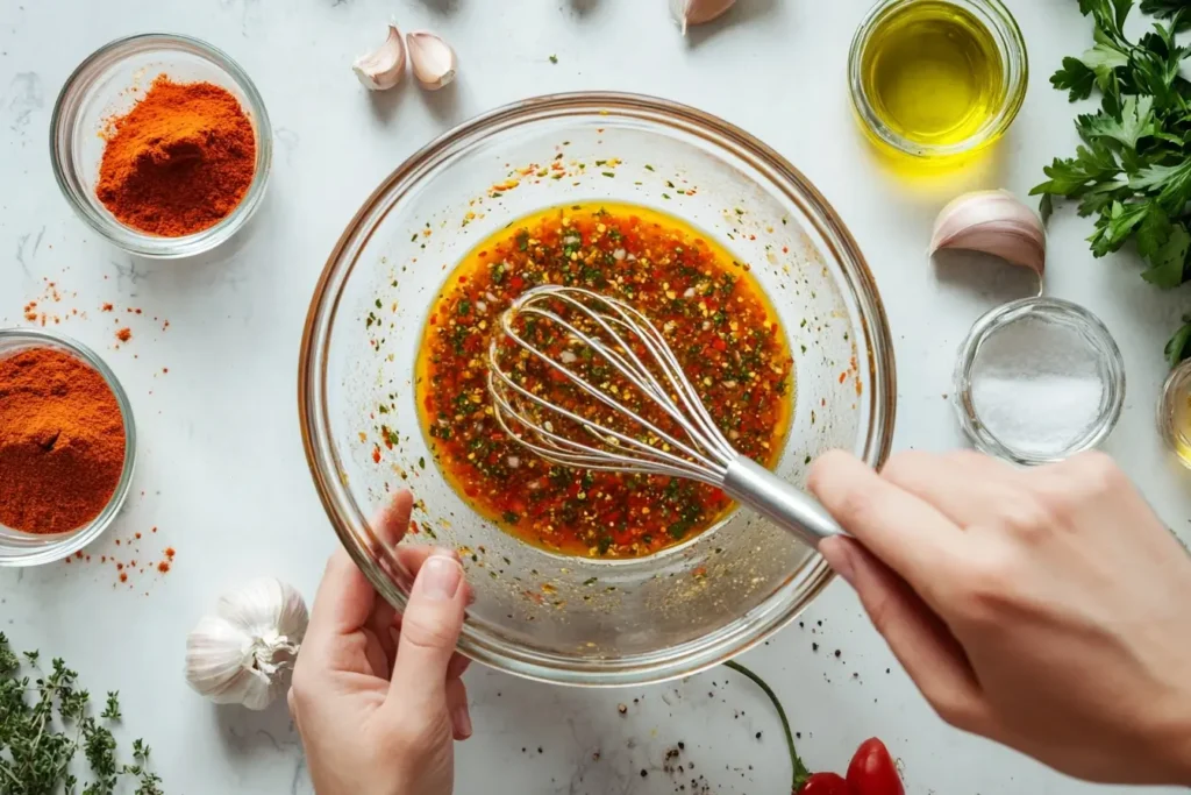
Q1. Camera-to-metal whisk near (653, 383) range? Tell me briefly.
A1. Estimated at 0.534m.

Q2. Estimate the distance between the camera and pixel (671, 214). Tell me briefly.
A2. Maybe 0.573m.

Q3. camera to the small glass bowl of paprika near (162, 146) distance pls
Tell me briefly.
A3. 0.565m, roughly.

Q4. If I'm looking through this camera, how far away is the large glass mixing bowl near (394, 312)? Answer in a sentence.
A4. The camera is 0.555m from the large glass mixing bowl near (394, 312).

Q5. how far away is the small glass bowl of salt near (1039, 382) from the camera in this shot
Tell me briefly.
A5. Roughly 0.578m from the viewpoint.

Q6. What's the straight distance from the small glass bowl of salt near (1039, 382) over to the small glass bowl of paprika near (162, 146)? Tell me briefly.
A6. ~0.355m

Q7. What is the depth value of pixel (269, 38)? Tell me briefly.
A7. 0.587m from the camera.

